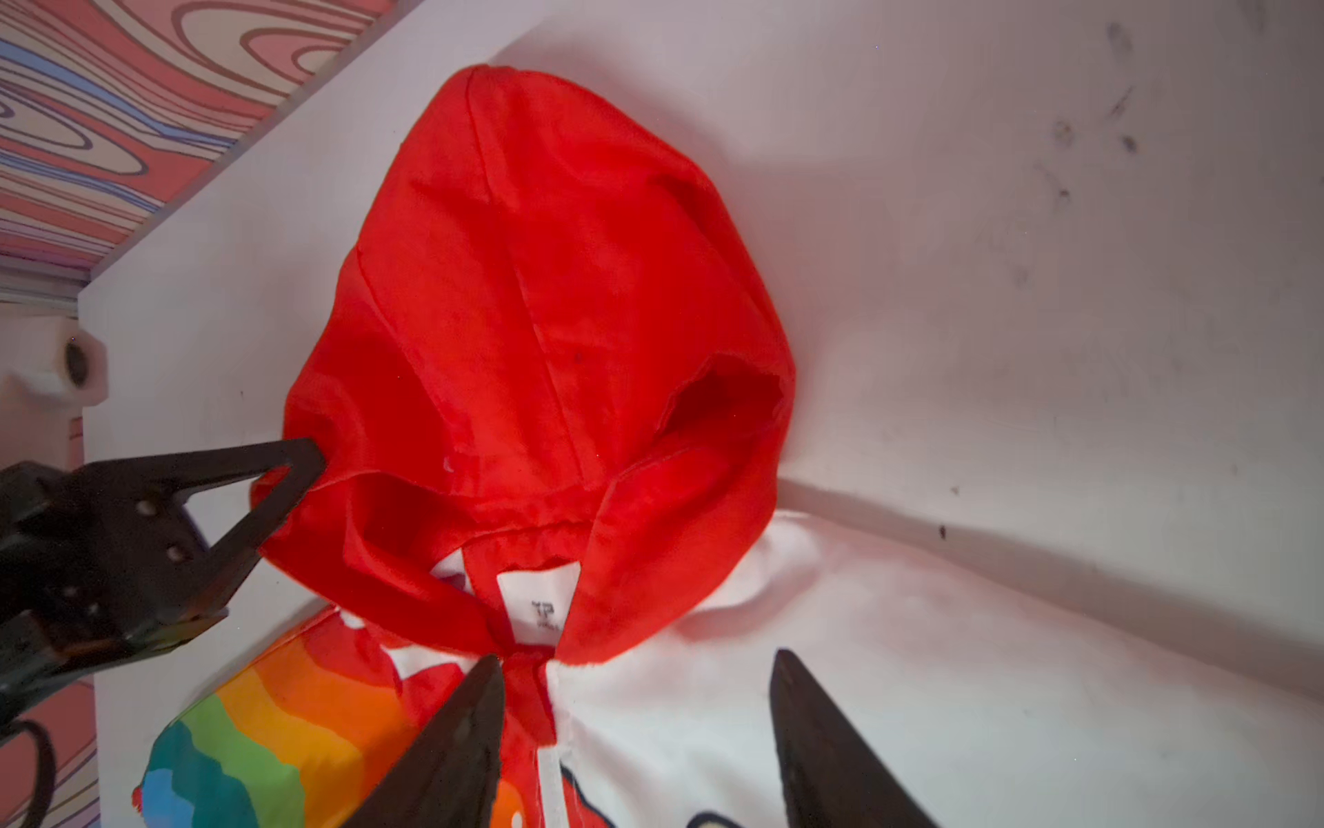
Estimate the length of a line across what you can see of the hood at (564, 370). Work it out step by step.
True size ≈ 21.5 cm
Edge pixels: (448, 649), (661, 141)
Apparent size = √((661 − 448)² + (649 − 141)²) = 551 px
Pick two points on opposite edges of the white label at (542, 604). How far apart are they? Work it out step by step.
True size ≈ 3.1 cm
Edge pixels: (538, 571), (548, 645)
Apparent size = √((548 − 538)² + (645 − 571)²) = 75 px
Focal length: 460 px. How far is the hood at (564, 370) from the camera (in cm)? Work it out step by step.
Depth = focal length × true size / apparent size = 460 × 21.5 / 551 = 17.9 cm
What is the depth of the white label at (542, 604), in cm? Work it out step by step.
Depth = focal length × true size / apparent size = 460 × 3.1 / 75 = 19.0 cm
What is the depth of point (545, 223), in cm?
19.4
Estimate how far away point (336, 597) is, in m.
0.21
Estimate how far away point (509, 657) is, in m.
0.20
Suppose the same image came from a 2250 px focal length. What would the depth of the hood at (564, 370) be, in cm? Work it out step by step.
Depth = focal length × true size / apparent size = 2250 × 21.5 / 551 = 87.8 cm
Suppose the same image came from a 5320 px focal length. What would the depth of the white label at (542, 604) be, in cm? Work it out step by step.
Depth = focal length × true size / apparent size = 5320 × 3.1 / 75 = 219.9 cm
